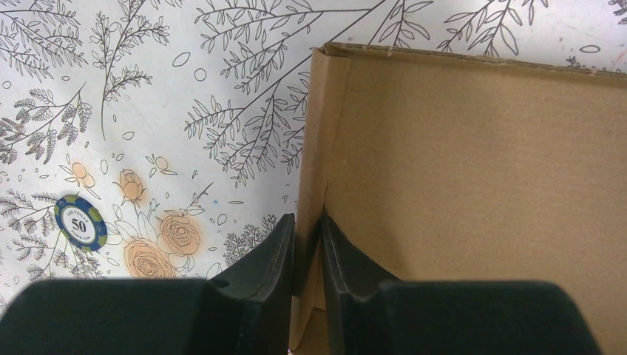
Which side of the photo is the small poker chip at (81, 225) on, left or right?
left
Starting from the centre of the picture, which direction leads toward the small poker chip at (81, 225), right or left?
left
